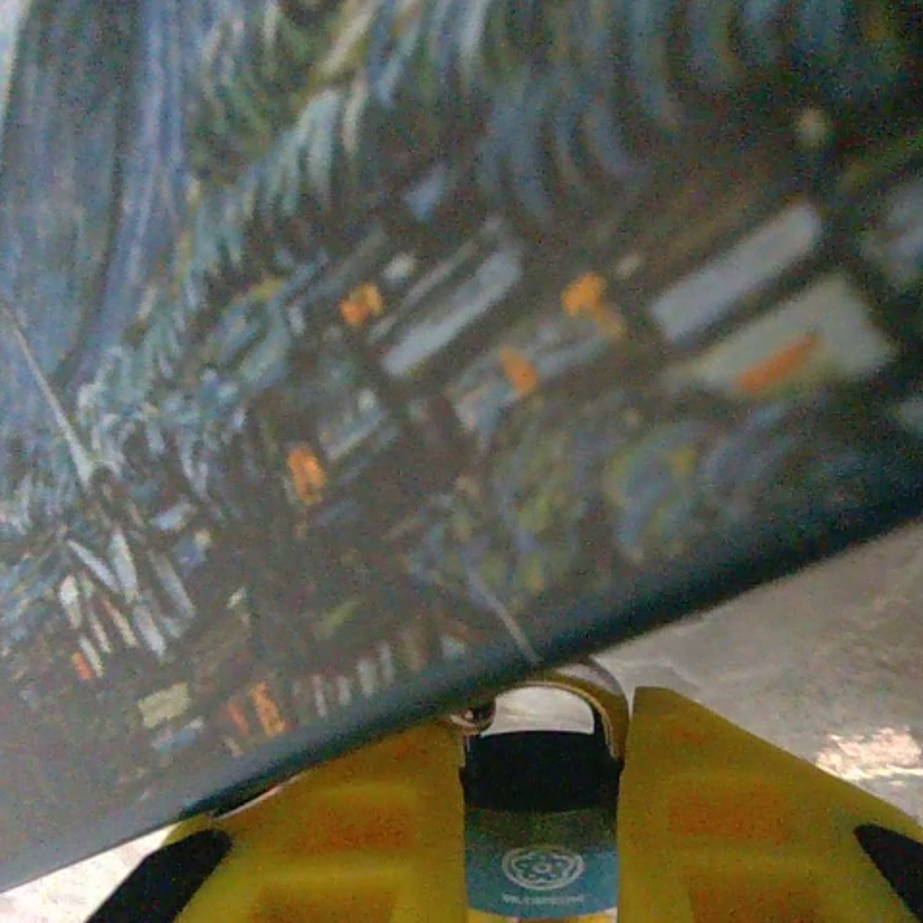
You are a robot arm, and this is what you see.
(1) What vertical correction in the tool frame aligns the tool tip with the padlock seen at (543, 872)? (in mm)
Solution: 3 mm down relative to the gripper axis.
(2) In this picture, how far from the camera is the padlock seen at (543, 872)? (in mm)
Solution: Close to 81 mm.
